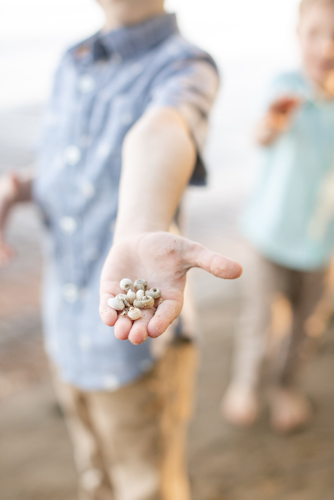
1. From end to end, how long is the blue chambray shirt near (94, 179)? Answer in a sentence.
The longest visible dimension of the blue chambray shirt near (94, 179) is 16.9 in.
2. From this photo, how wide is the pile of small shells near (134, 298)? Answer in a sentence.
The width across the pile of small shells near (134, 298) works out to 1.7 in.
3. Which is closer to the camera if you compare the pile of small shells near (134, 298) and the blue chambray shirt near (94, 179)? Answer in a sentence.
Of the pile of small shells near (134, 298) and the blue chambray shirt near (94, 179), the lower depth value goes to the pile of small shells.
